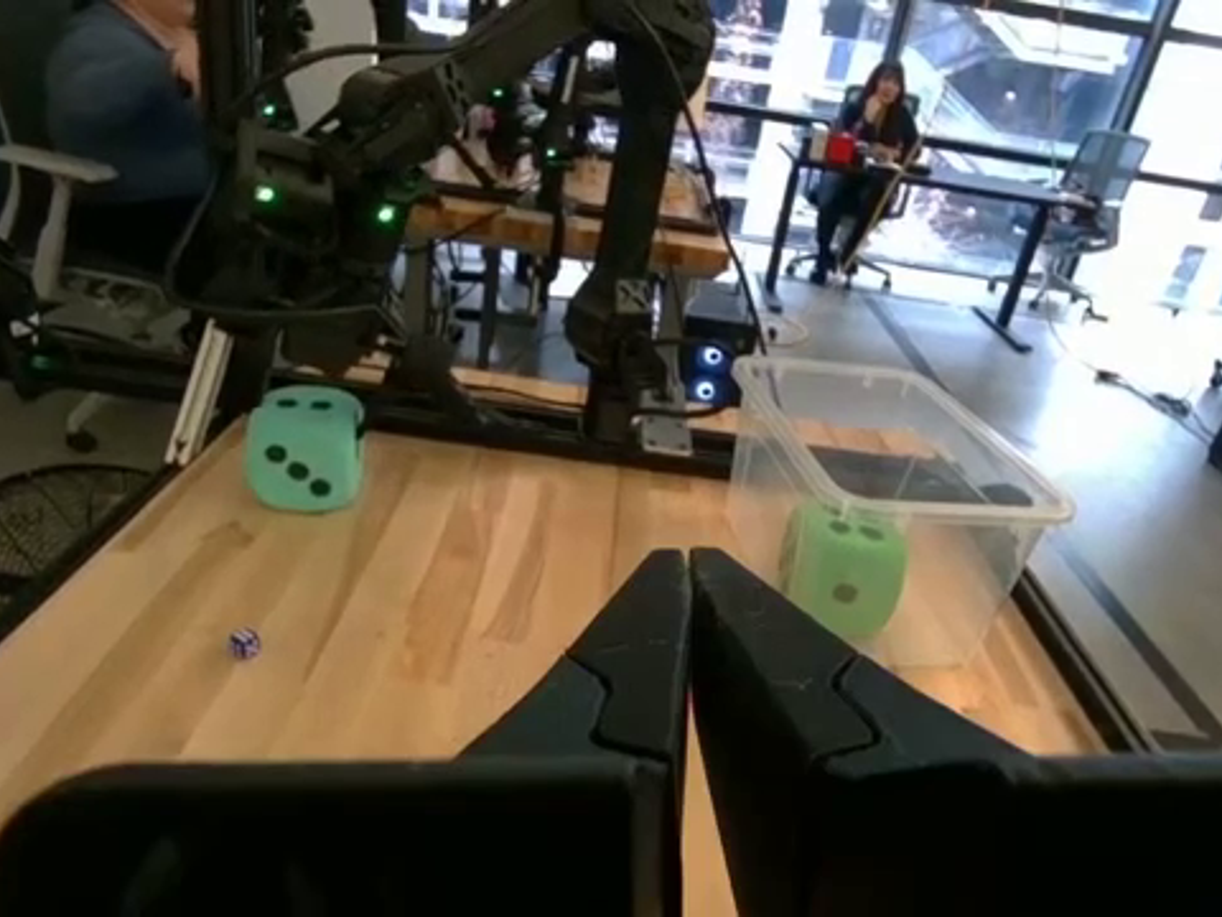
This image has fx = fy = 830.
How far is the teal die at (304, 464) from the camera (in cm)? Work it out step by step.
Real size ≈ 10.2 cm
Edges: (304, 385), (304, 510)
Size in the image = 510 - 385 = 125 px
Depth = focal length × real size / size in the image = 830 × 10.2 / 125 = 67.7 cm
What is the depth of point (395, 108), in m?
0.550
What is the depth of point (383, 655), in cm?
54.2
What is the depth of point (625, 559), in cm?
68.3
